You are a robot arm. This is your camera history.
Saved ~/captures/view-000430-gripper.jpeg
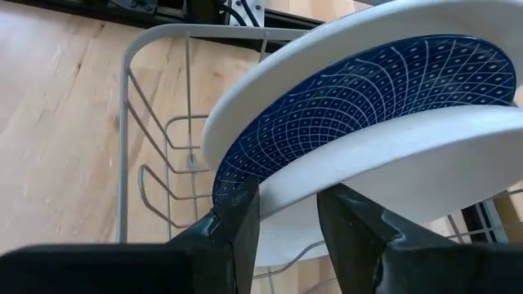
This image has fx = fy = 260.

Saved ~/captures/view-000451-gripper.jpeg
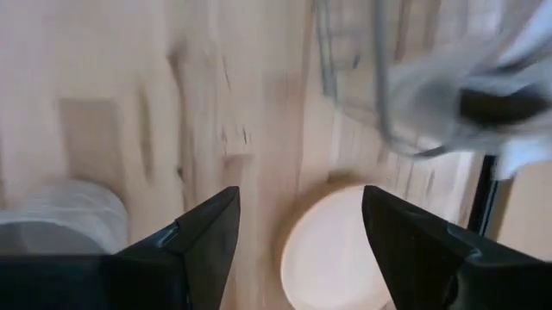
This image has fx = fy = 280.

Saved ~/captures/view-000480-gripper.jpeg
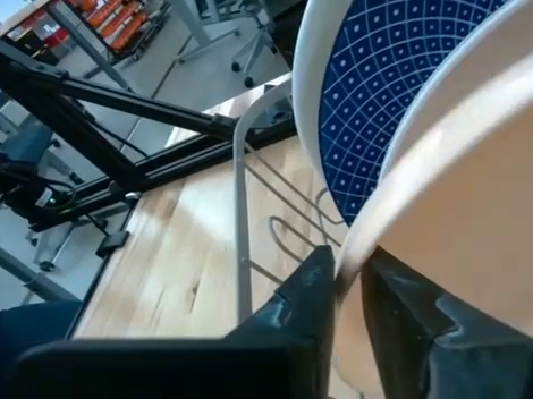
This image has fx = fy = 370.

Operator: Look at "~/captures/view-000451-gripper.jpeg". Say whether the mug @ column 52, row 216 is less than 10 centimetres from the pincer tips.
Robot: no
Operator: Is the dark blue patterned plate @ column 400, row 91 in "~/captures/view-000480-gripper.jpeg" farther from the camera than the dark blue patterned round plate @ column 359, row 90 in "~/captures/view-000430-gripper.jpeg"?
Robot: yes
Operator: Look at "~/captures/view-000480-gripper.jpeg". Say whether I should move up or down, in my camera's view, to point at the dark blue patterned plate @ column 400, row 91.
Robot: up
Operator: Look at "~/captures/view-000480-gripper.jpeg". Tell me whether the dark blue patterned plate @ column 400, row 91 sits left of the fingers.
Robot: no
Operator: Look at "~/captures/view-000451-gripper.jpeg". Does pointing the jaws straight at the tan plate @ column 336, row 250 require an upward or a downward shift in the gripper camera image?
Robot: down
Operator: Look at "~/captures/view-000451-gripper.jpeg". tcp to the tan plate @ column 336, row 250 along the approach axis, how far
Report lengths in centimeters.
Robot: 18.8 centimetres
